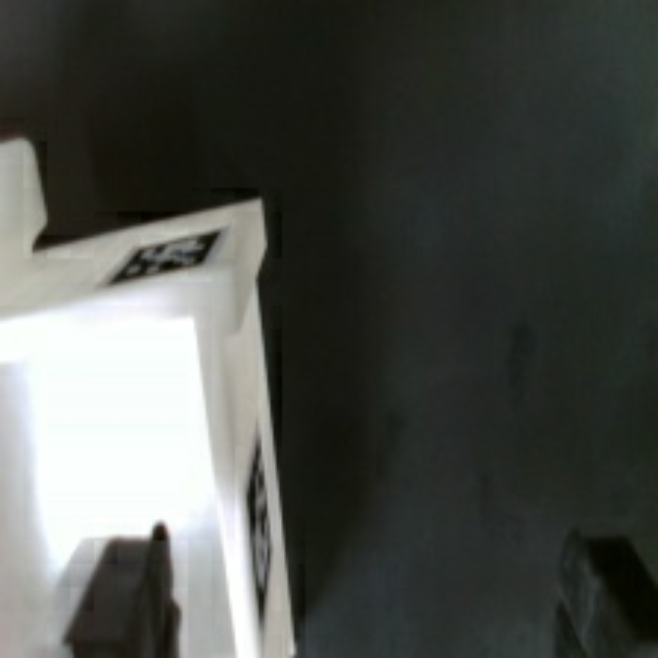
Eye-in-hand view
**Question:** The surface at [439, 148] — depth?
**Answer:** 12.8 centimeters

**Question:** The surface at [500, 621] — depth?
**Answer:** 15.5 centimeters

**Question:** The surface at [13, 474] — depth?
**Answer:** 14.1 centimeters

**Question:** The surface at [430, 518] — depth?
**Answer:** 14.7 centimeters

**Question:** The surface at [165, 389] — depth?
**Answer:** 13.7 centimeters

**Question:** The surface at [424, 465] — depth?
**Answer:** 14.4 centimeters

